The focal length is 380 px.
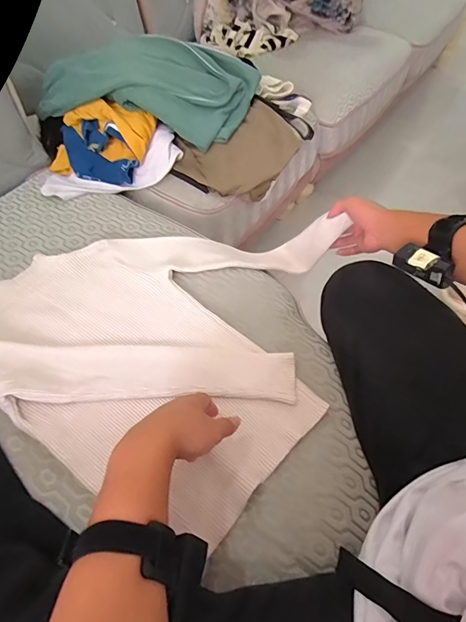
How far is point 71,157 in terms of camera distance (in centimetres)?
81.7

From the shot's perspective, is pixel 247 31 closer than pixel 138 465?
No

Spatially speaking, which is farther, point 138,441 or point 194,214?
point 194,214

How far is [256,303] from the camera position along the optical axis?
24.73 inches

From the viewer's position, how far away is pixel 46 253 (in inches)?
27.47

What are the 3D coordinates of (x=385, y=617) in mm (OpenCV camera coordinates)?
(126, 253, 313)

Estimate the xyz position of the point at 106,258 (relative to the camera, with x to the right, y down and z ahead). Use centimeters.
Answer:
(-22.3, -9.2, 66.7)

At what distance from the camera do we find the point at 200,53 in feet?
2.782

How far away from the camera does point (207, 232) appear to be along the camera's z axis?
864mm

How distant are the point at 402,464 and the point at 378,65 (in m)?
1.401

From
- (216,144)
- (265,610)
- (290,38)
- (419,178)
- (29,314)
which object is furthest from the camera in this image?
(419,178)

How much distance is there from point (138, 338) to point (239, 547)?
30.5 centimetres

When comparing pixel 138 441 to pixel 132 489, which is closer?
pixel 132 489

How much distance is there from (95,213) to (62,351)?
33.6 cm

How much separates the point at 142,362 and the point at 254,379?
16.0cm

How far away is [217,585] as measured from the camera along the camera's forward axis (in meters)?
0.409

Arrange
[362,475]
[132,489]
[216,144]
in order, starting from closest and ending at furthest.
[132,489], [362,475], [216,144]

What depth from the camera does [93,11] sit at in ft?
3.571

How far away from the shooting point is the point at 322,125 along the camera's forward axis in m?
1.103

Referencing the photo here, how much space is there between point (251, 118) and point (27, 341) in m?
0.672

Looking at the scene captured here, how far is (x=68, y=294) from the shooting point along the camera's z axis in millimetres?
627

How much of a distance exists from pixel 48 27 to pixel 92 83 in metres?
0.547

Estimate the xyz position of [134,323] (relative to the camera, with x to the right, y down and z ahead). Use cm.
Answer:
(-15.2, 2.0, 58.7)
